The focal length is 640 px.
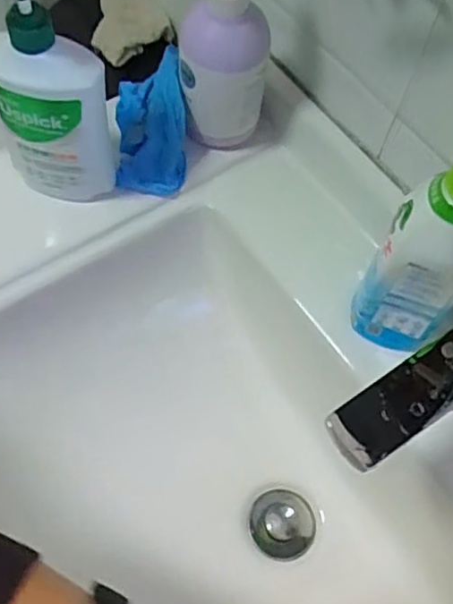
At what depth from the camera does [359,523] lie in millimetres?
596

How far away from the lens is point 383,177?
58.9 cm

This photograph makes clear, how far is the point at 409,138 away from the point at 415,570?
1.245 ft

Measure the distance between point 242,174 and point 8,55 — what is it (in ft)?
0.788

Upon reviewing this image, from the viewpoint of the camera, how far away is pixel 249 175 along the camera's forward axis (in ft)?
2.029

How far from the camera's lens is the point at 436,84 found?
499 mm

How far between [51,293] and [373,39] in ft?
1.112

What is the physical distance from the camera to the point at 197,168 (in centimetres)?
60.0

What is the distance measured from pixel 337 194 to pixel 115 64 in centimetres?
36.7

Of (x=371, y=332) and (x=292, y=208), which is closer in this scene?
(x=371, y=332)

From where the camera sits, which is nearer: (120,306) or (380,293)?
(380,293)

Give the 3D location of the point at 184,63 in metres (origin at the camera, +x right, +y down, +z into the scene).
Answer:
(-0.036, -0.208, 0.551)

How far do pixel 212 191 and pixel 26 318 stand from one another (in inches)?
8.10

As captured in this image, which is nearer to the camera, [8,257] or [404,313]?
[404,313]

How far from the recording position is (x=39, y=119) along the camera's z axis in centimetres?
48.2

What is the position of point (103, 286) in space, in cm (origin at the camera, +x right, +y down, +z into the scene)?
(-10.6, -1.3, 55.3)

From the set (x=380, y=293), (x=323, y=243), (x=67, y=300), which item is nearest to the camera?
(x=380, y=293)

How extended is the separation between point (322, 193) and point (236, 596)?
37.9 centimetres

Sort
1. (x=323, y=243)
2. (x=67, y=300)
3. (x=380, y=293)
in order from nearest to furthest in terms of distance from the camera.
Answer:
(x=380, y=293), (x=67, y=300), (x=323, y=243)

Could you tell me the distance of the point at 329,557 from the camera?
0.596 m

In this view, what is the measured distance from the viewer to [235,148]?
62.4 cm

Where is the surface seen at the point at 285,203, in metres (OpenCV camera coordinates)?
(0.057, -0.096, 0.619)

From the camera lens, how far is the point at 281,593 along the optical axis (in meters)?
0.595
